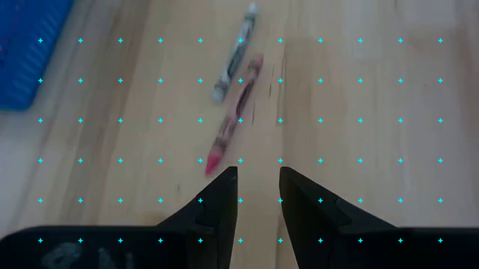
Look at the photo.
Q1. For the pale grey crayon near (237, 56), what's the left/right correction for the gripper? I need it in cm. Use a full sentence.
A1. The arm's lateral step to align the jaws with the pale grey crayon near (237, 56) is 1.3 cm to the left.

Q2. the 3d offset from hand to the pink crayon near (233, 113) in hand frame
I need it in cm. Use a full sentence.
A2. Reaching the pink crayon near (233, 113) means the fingers travel 1.5 cm to the left, 1.3 cm up and 6.8 cm forward.

